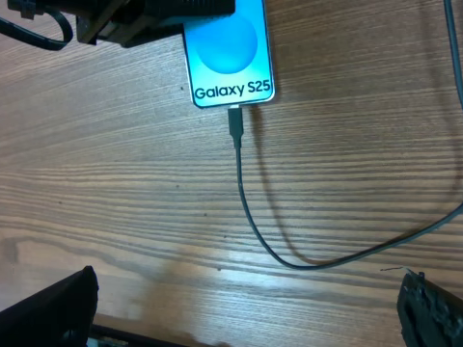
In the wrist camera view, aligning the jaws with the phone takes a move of two centimetres to the left and six centimetres up.
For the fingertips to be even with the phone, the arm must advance twenty-one centimetres.
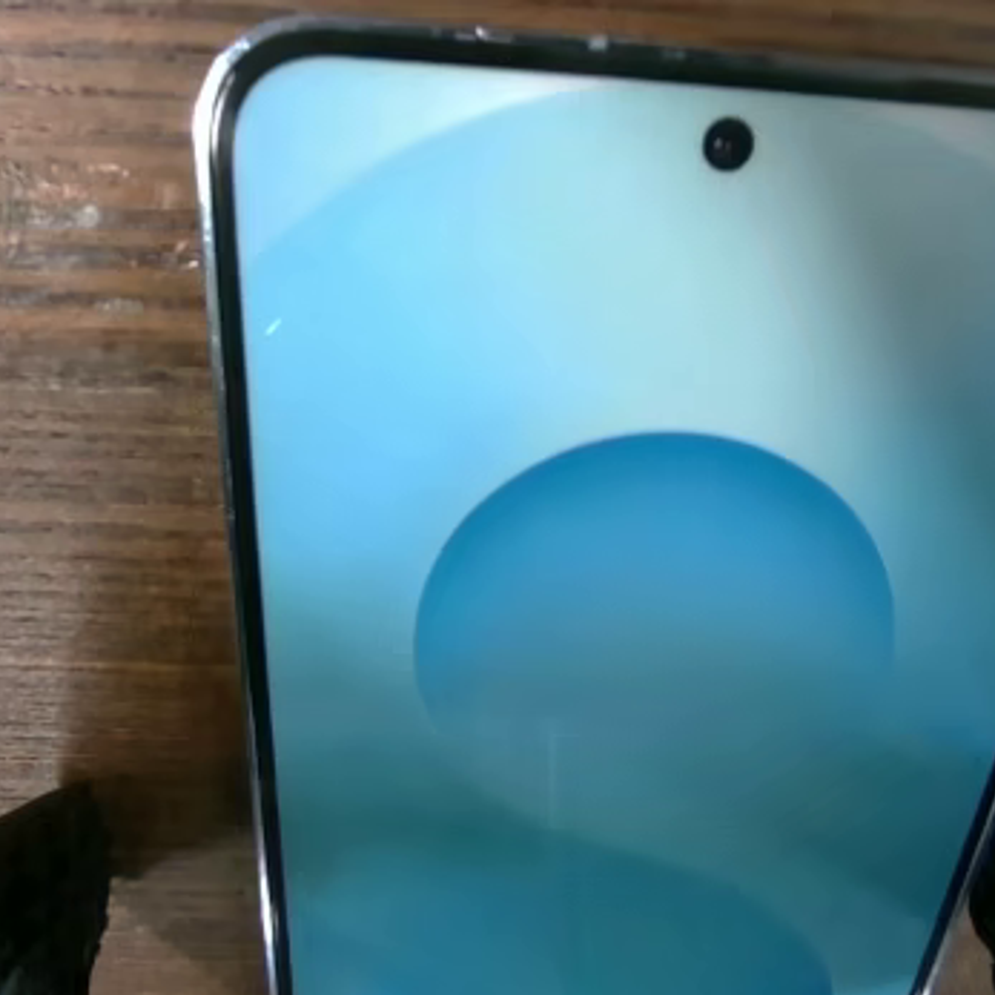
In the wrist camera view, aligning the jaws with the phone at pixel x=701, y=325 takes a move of one centimetre to the right and five centimetres up.
